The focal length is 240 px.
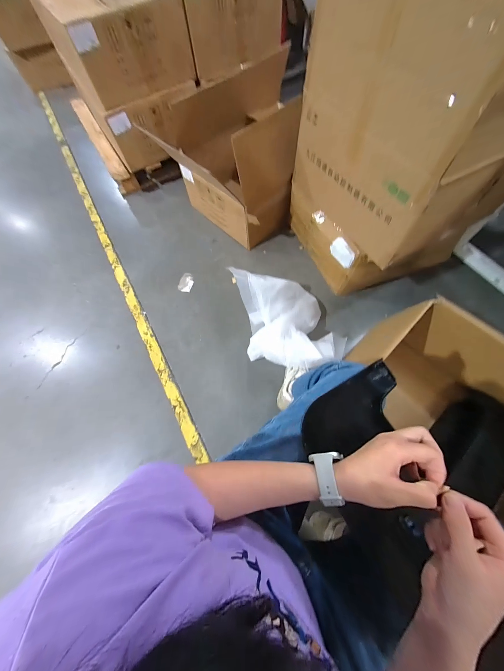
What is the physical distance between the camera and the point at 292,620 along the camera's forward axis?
0.23m

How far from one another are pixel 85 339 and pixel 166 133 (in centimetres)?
108.8

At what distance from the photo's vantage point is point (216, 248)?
1.19m

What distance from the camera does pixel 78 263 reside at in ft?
4.02

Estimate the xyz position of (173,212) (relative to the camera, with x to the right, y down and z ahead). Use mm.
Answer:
(-441, -695, 1328)

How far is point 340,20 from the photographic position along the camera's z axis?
559 mm

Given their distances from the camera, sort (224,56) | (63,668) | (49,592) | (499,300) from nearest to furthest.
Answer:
(63,668) → (49,592) → (499,300) → (224,56)

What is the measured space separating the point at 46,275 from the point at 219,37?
135.7 cm

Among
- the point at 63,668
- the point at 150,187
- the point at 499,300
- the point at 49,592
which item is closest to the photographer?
the point at 63,668

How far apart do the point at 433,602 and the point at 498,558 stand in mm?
74

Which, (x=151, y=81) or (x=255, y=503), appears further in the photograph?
(x=151, y=81)

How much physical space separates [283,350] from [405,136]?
25.02 inches

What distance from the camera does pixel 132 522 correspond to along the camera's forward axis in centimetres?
17.3

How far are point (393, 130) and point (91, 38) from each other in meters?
1.18

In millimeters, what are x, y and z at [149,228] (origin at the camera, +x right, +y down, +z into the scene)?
(-564, -588, 1289)

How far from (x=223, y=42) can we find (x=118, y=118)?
0.59m

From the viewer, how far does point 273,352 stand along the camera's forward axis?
846 mm

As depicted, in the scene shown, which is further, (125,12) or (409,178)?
(125,12)

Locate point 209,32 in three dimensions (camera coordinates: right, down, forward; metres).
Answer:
(-0.185, -1.327, 1.027)

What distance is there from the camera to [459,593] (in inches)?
8.36

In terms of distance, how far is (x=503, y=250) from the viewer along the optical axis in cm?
109.8

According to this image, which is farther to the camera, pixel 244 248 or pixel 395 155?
pixel 244 248

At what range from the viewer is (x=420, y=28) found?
0.46 m
